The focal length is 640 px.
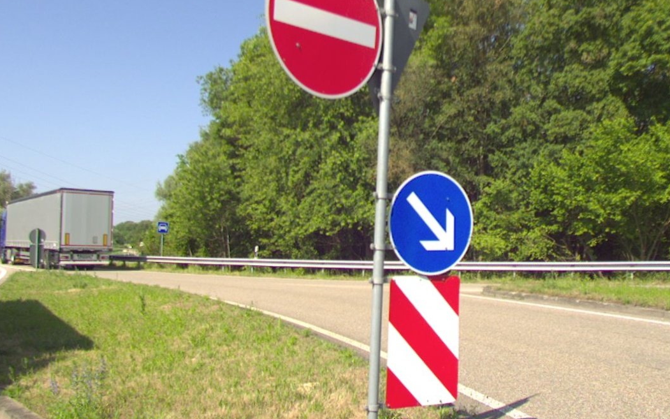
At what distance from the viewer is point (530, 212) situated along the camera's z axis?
33.3 metres

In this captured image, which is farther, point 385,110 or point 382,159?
point 385,110

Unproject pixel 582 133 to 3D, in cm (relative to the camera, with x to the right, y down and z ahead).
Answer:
(1277, -381, 3252)

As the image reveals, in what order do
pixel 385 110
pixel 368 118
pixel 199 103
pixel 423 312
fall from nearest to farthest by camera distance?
pixel 423 312 → pixel 385 110 → pixel 368 118 → pixel 199 103

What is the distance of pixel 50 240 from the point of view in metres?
30.6

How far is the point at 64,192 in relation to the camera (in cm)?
3065

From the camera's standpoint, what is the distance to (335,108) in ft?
107

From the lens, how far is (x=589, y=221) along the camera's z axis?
29189 millimetres

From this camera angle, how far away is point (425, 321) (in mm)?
10815

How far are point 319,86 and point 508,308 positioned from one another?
10.6 meters

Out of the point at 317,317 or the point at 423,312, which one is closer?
the point at 317,317

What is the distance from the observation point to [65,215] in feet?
102

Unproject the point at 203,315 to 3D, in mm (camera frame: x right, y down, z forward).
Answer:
(-2189, 1712, 10588)

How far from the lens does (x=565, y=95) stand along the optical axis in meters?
37.7

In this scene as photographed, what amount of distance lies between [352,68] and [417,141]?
32.4m

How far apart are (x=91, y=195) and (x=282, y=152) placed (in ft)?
32.2

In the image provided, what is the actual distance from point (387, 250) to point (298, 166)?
6792 mm

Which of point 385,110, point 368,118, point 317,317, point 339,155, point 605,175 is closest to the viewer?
point 317,317

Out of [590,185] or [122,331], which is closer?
[122,331]

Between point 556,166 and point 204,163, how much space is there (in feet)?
67.7

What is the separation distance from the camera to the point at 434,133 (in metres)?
37.4

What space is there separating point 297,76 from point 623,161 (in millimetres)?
25503

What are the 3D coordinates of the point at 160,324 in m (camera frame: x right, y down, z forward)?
(-2.65, 1.70, 9.70)
